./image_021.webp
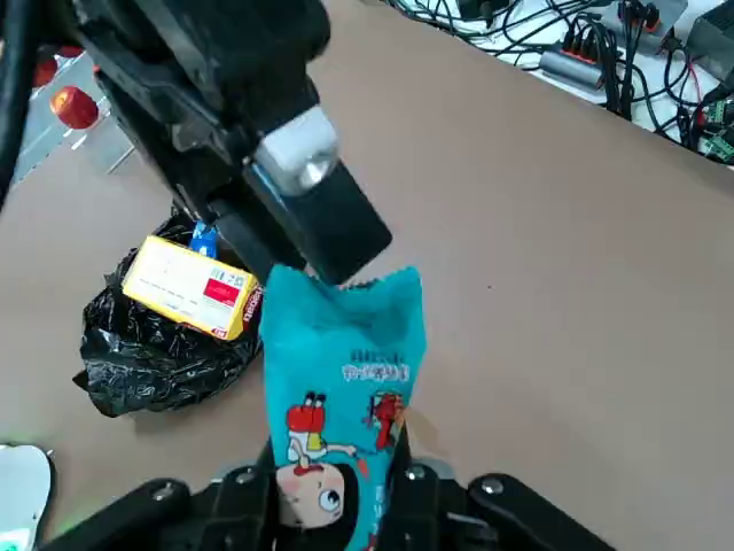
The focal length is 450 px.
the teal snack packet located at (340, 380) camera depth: 112 mm
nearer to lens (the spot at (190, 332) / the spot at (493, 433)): the spot at (493, 433)
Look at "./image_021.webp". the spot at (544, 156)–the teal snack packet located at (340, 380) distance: 596 mm
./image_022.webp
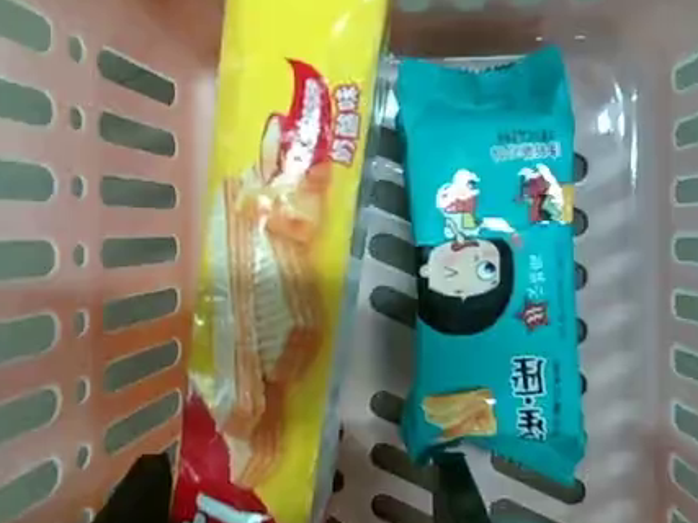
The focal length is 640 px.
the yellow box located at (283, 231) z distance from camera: 125 mm
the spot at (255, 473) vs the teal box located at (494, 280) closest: the spot at (255, 473)
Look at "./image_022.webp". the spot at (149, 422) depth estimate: 190 mm
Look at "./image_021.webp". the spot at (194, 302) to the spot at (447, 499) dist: 562 mm
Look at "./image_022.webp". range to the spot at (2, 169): 127 mm
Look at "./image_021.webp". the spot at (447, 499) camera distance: 104 mm
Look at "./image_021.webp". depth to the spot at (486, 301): 563 mm
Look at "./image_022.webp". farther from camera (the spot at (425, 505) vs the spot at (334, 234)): the spot at (425, 505)
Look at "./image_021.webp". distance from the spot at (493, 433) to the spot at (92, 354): 555 mm
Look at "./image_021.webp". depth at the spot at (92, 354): 629 mm
